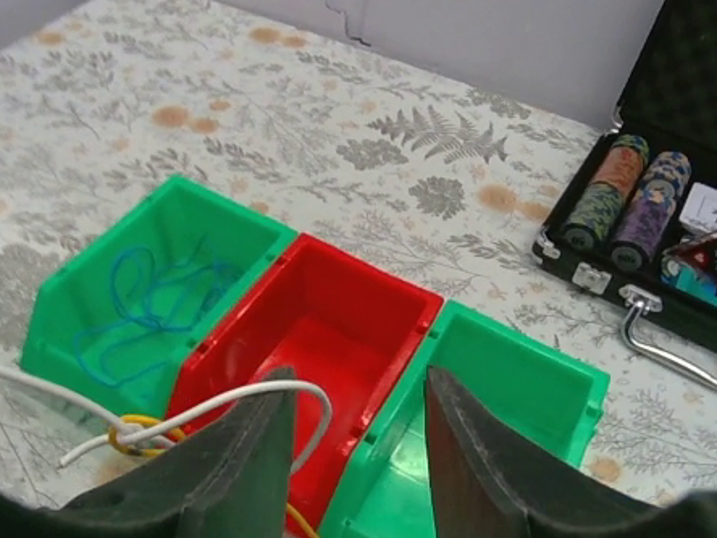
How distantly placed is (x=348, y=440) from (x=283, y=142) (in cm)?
39.2

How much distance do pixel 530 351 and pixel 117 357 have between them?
1.001 ft

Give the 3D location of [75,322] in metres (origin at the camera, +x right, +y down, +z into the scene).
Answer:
(-0.205, 0.039, 0.459)

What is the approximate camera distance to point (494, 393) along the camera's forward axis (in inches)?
18.08

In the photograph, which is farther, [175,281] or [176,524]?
[175,281]

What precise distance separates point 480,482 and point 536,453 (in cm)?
1.6

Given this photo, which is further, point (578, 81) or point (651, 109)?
point (578, 81)

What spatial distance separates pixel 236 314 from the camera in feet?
1.384

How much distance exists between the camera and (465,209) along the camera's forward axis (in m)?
0.627

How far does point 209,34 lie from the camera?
0.811 m

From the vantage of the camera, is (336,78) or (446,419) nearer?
(446,419)

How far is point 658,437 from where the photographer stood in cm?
47.0

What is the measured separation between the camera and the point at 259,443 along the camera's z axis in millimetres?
96

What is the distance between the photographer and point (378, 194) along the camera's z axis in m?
0.631

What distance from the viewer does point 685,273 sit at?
1.751ft

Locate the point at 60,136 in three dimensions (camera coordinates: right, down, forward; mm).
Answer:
(-305, -135, 657)

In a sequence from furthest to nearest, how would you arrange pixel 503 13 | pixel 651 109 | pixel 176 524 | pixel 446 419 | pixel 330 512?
pixel 503 13 > pixel 651 109 > pixel 330 512 > pixel 446 419 > pixel 176 524

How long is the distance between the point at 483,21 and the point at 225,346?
0.515m

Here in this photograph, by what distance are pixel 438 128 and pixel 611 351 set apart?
31.8cm

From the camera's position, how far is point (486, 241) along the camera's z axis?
1.960 ft

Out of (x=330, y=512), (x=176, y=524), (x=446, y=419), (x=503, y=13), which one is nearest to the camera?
(x=176, y=524)

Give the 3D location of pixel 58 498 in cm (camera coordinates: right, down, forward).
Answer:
(-19.7, 15.1, 41.0)

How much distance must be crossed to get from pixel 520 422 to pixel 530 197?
0.266m
